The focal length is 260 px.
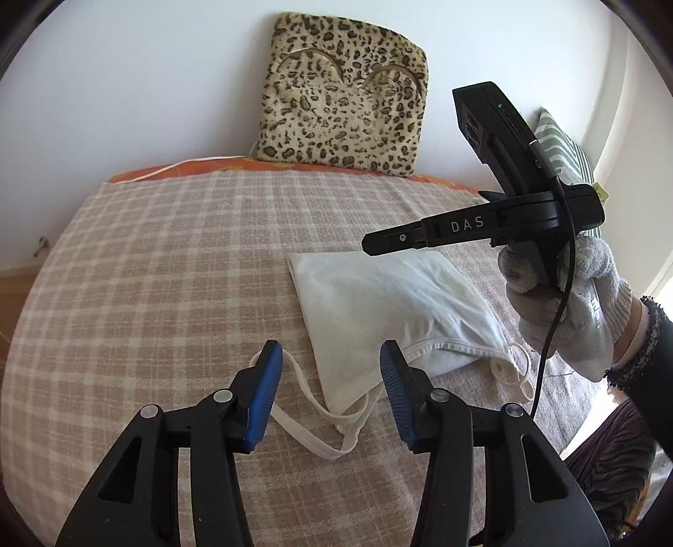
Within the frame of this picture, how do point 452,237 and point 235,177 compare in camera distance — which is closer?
point 452,237

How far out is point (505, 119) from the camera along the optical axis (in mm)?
103

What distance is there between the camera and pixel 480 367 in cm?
24.0

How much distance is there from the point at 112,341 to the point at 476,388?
367 millimetres

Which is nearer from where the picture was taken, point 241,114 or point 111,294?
point 111,294

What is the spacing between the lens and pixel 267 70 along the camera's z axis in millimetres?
385

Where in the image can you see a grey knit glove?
[591,298]

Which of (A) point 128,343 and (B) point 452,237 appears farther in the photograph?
(A) point 128,343

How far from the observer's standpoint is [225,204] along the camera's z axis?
34.7 cm

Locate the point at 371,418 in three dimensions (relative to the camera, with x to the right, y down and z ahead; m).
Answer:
(0.031, 0.111, 0.188)

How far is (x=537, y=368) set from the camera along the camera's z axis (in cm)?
24.9

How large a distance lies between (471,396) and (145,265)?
38.4 cm

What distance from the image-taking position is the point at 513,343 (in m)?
0.268

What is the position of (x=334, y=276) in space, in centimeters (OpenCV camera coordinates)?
(0.2, -0.5, 28.0)

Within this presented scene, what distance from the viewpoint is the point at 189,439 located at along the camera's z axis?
2.44 inches

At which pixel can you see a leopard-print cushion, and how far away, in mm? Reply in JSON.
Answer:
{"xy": [343, 95], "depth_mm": 444}

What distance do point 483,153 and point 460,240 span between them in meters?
0.060

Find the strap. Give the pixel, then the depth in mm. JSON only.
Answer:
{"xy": [311, 439], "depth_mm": 169}

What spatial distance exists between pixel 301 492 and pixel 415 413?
0.453 ft

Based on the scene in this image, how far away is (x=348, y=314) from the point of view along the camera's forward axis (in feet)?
0.825

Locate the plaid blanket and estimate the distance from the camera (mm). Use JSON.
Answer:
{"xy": [160, 269], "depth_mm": 249}
